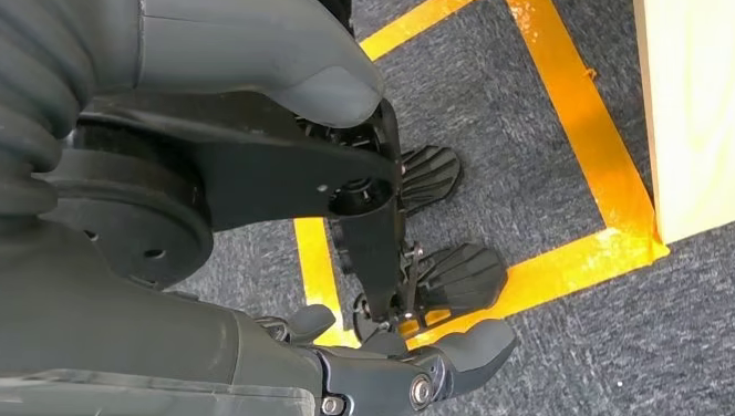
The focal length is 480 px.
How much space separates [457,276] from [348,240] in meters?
0.319

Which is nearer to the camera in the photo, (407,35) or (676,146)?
(676,146)

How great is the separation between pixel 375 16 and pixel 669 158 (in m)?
0.735

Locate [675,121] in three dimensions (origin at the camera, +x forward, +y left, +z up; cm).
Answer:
(31.8, -21.2, 6.0)

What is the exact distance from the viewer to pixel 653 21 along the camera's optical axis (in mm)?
230

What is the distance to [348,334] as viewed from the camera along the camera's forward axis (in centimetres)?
78.4

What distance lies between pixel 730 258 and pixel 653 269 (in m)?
0.079

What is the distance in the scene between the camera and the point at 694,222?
0.517 metres

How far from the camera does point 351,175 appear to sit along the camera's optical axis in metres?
0.316

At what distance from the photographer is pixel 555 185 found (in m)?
0.667

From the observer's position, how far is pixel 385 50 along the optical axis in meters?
0.926

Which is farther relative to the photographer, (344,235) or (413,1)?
(413,1)

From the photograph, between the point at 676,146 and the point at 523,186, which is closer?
the point at 676,146

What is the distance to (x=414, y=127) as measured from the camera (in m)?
0.830

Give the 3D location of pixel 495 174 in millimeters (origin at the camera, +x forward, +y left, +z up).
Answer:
(723, -196, 51)

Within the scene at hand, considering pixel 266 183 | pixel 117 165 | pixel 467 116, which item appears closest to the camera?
pixel 117 165

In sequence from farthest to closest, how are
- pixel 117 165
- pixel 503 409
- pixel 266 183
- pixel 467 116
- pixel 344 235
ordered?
pixel 467 116
pixel 503 409
pixel 344 235
pixel 266 183
pixel 117 165

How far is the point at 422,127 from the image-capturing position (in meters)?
0.822

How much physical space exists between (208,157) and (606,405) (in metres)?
0.542

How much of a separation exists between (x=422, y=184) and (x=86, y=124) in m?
0.589

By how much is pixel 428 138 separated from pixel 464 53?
0.164 meters

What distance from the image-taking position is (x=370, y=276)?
48.9 cm

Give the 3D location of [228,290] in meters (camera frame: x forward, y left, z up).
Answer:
(0.965, 0.278, -0.166)
